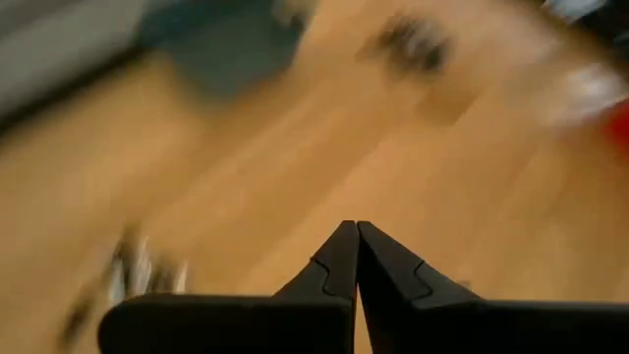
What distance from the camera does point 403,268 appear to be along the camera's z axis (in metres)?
0.07

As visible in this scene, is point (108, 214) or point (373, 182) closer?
point (108, 214)

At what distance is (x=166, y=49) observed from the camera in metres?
0.34

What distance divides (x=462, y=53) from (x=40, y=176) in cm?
47.3

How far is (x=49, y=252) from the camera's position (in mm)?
254

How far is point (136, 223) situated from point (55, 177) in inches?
3.25

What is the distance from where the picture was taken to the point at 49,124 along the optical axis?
0.29m

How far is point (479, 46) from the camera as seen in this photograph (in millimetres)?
414

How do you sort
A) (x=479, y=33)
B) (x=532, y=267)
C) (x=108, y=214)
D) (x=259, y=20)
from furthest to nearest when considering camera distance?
(x=479, y=33)
(x=259, y=20)
(x=532, y=267)
(x=108, y=214)

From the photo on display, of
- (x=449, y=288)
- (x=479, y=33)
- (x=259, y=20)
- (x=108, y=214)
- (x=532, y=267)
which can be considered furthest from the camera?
(x=479, y=33)

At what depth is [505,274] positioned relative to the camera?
30.9 centimetres

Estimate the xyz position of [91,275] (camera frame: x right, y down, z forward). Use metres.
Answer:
(-0.182, 0.077, 0.253)

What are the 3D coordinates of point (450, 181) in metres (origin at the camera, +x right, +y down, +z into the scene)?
(0.141, 0.001, 0.336)

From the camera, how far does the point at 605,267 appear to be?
12.93 inches

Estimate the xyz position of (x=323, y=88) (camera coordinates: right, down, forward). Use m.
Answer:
(0.007, -0.101, 0.351)

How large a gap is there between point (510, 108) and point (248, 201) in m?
0.33

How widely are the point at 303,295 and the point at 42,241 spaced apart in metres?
0.30

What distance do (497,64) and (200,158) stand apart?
15.11 inches

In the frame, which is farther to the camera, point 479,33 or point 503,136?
point 479,33

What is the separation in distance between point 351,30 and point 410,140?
6.17 inches

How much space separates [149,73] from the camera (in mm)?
324

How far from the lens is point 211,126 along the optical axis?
0.32 meters

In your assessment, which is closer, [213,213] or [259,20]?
[213,213]
